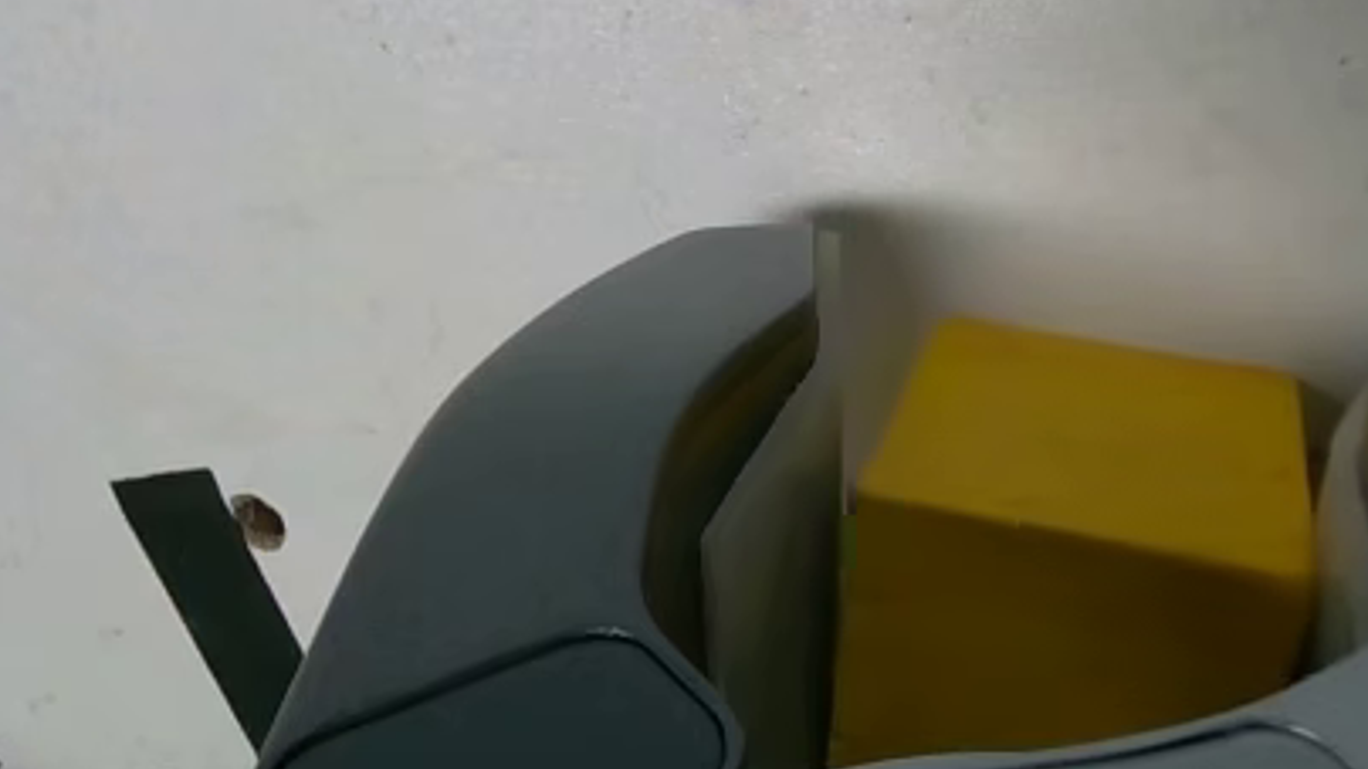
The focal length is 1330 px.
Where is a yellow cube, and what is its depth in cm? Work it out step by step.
Location: (1085, 516)
Endpoints: (853, 537), (1311, 583)
Span in the image = sqrt((1311 - 853)^2 + (583 - 537)^2) = 460 px
True span ≈ 3.8 cm
Depth = focal length * true span / span in the image = 1330 * 3.8 / 460 = 11.0 cm
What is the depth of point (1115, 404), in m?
0.13
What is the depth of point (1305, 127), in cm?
12.5
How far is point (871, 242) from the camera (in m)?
0.14
